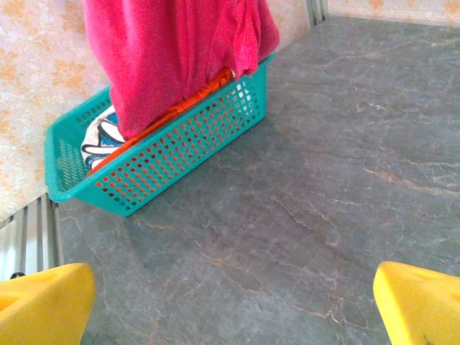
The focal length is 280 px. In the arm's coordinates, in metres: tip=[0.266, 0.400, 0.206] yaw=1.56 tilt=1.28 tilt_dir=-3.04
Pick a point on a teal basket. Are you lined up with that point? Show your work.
Teal basket: at (180, 155)
Spot straight below the gripper: below the image
Offset right in the image ≈ -0.129 m
Offset up in the image ≈ 0.259 m
Image right, in the arm's axes = (cos(yaw), sin(yaw)) = (cos(1.56), sin(1.56)) = (0.011, 1.000)
Image up, in the arm's axes = (-sin(yaw), cos(yaw)) = (-1.000, 0.011)
Move = offset right × image right + offset up × image up = -0.129 × (0.011, 1.000) + 0.259 × (-1.000, 0.011) = (-0.260, -0.126) m
Goal = tip + move = (0.266, 0.400) + (-0.260, -0.126) = (0.006, 0.274) m
Length of the move = √((-0.260)² + (-0.126)²) = 0.289 m
Lined up (within 0.02 m)? 0.289 ≥ 0.02, so no
